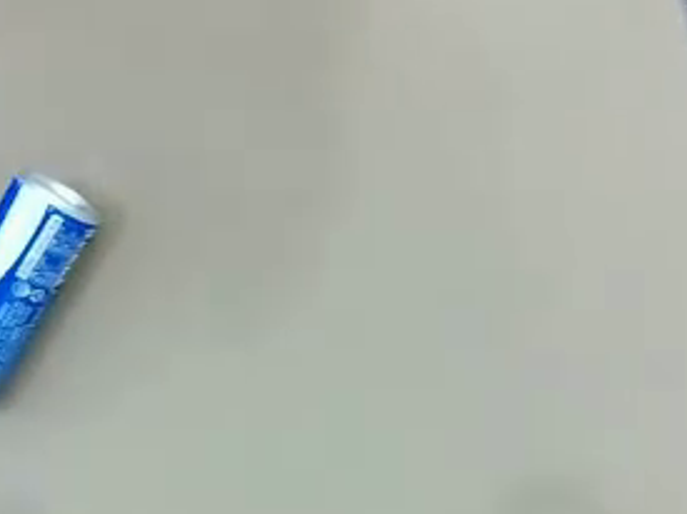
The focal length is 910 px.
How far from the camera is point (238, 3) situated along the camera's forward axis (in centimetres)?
47.4

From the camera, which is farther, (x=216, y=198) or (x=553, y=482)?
(x=216, y=198)

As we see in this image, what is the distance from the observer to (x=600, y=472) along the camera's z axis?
1.154 feet

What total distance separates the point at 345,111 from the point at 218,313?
11.7 centimetres

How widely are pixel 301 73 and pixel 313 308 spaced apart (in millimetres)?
121

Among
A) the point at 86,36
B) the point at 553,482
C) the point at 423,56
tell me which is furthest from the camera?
the point at 86,36

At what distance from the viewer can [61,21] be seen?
524 millimetres

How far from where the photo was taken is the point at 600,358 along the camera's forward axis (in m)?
0.363

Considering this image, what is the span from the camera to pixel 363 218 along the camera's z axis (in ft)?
1.374

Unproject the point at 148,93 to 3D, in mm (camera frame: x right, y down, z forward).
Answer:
(-105, -93, 484)

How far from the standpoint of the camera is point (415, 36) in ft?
1.408

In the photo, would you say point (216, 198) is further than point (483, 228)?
Yes

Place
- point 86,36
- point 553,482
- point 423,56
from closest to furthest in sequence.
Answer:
point 553,482 → point 423,56 → point 86,36

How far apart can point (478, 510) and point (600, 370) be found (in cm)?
7.8

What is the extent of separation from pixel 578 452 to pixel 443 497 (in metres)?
0.062

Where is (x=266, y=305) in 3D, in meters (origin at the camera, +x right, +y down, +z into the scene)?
(-0.037, 0.023, 0.427)

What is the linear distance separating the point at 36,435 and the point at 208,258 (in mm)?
141

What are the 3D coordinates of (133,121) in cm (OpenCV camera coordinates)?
(-11.4, -7.7, 48.4)

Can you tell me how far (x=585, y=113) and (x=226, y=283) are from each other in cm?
19.0

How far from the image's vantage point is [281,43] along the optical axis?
45.8 cm

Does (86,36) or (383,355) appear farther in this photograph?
(86,36)

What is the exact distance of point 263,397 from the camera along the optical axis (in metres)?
0.417

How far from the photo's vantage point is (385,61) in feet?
1.421
